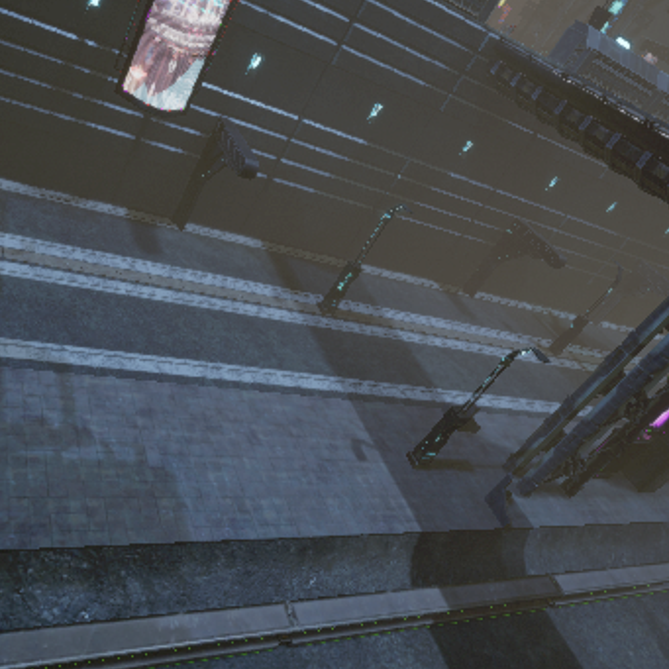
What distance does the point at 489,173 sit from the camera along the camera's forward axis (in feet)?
104

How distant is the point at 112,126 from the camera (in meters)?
21.6

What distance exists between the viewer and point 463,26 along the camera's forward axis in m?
24.9

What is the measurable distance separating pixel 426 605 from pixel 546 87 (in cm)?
1898

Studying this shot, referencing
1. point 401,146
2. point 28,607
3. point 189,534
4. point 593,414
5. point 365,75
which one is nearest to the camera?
point 28,607

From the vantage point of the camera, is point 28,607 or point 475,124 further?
point 475,124

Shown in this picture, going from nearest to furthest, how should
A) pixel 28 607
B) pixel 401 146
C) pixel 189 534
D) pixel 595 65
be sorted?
1. pixel 28 607
2. pixel 189 534
3. pixel 401 146
4. pixel 595 65

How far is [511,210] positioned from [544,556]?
58.1 feet

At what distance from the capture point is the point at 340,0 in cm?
2197

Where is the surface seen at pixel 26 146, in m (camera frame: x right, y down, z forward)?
(-11.19, -6.85, 20.90)

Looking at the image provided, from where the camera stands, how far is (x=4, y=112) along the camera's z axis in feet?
64.3

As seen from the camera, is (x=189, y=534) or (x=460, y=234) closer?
(x=189, y=534)

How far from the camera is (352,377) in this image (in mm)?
23552

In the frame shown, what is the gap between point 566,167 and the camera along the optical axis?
33.5 metres

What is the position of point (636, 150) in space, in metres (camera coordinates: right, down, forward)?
(9.67, -6.14, 21.47)

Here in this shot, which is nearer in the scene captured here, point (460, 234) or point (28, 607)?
point (28, 607)

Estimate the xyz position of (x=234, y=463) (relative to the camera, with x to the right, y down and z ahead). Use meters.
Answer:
(-2.80, 3.41, 17.17)

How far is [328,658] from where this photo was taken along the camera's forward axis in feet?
51.9

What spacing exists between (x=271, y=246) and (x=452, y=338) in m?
9.60

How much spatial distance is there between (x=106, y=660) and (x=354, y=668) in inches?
241

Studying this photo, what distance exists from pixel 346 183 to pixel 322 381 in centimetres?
1018

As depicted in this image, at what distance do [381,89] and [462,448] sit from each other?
14470mm

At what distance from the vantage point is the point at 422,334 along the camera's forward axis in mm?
29499
